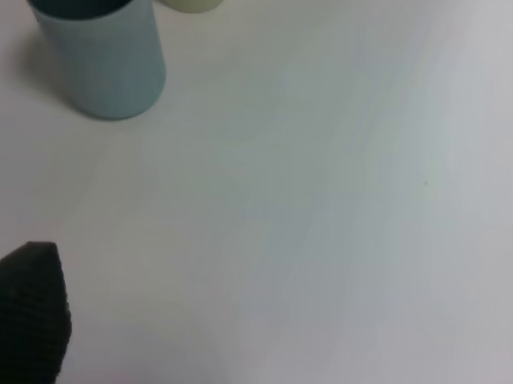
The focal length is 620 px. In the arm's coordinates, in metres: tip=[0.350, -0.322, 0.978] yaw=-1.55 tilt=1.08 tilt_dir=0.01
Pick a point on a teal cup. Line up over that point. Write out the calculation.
Teal cup: at (97, 34)
Going straight down, the gripper lands: below the picture
Gap right in the picture ~ -0.121 m
Gap up in the picture ~ 0.219 m
Picture right, in the arm's axes = (cos(yaw), sin(yaw)) = (cos(-1.55), sin(-1.55)) = (0.021, -1.000)
Picture up, in the arm's axes = (-sin(yaw), cos(yaw)) = (1.000, 0.021)
Move = gap right * picture right + gap up * picture up = -0.121 * (0.021, -1.000) + 0.219 * (1.000, 0.021) = (0.216, 0.126) m
Goal = tip + move = (0.350, -0.322) + (0.216, 0.126) = (0.566, -0.196) m
Length of the move = sqrt(0.216**2 + 0.126**2) = 0.250 m
Lined up before moving (within 0.02 m)? 0.250 >= 0.02, so no
